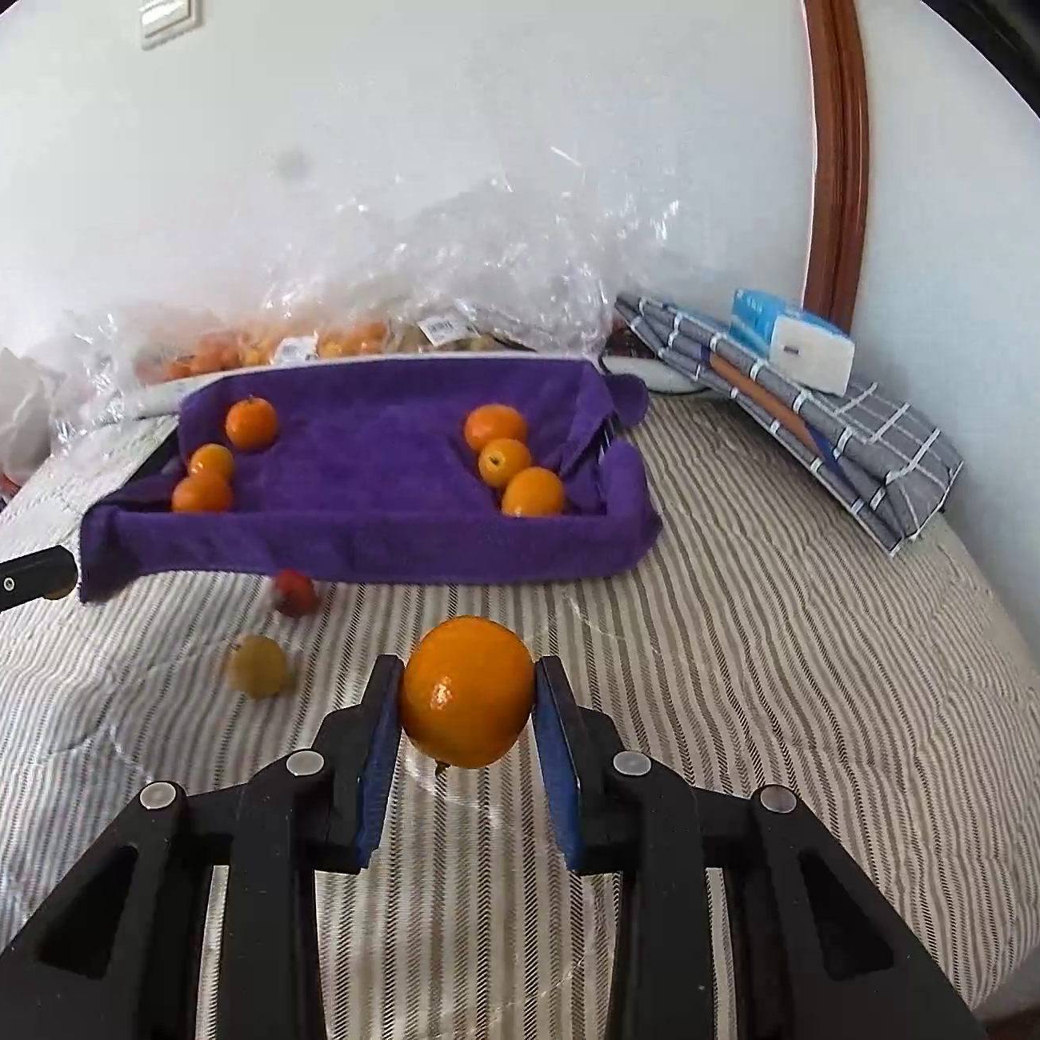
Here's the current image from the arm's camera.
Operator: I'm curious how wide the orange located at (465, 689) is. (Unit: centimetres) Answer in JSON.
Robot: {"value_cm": 2.9}
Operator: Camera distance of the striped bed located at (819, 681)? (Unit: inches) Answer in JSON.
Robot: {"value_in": 7.4}
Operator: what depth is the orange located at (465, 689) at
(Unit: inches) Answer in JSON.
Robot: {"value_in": 4.0}
